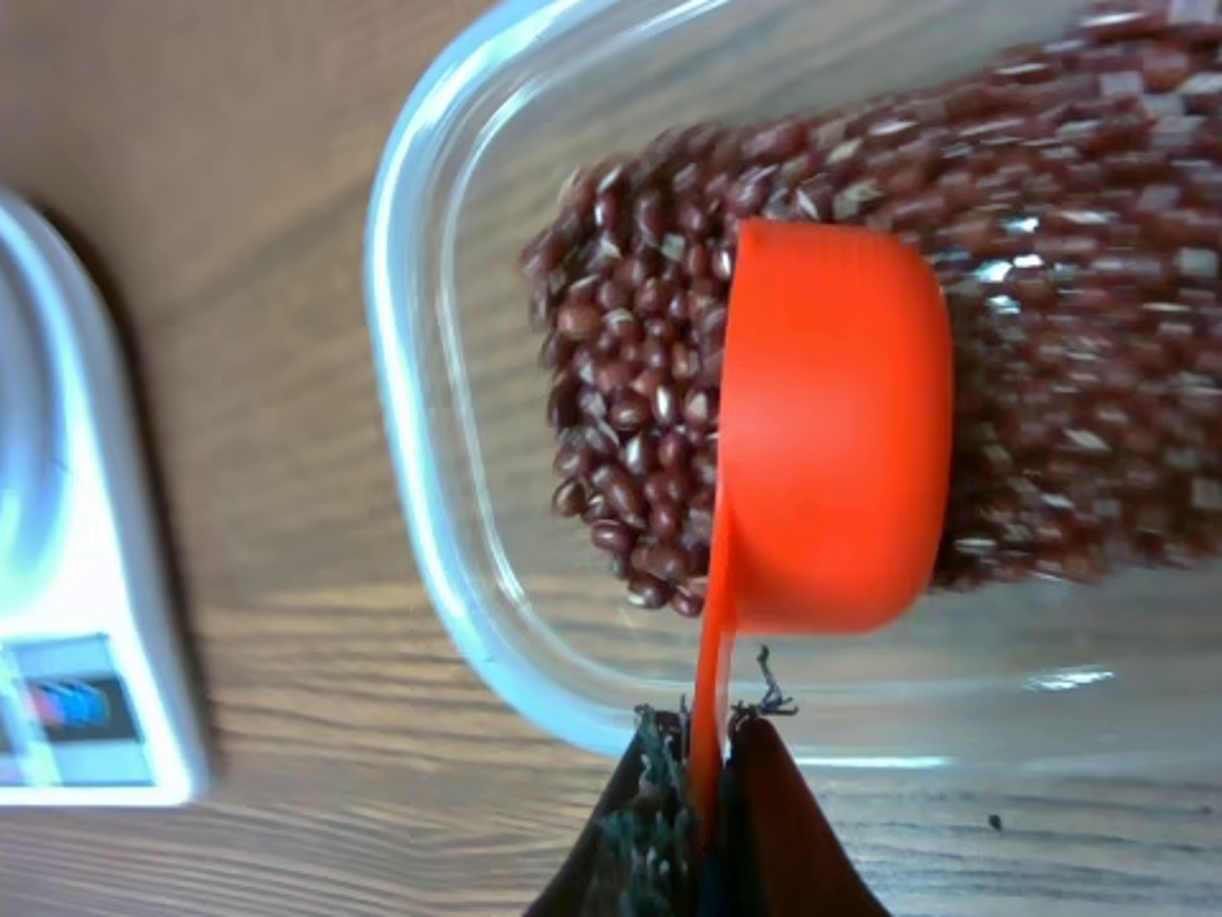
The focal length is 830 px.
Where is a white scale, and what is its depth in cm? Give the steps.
Position in the image: (59, 714)
Endpoints: (64, 243), (64, 803)
Span in pixels = 803 - 243 = 560 px
Physical span ≈ 19.8 cm
Distance from the camera = focal length × physical span / span in pixels = 830 × 19.8 / 560 = 29.3 cm
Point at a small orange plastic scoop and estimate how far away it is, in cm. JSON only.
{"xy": [833, 403], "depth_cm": 10.2}
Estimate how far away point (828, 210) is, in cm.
14.7
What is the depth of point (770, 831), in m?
0.07
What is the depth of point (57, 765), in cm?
29.2
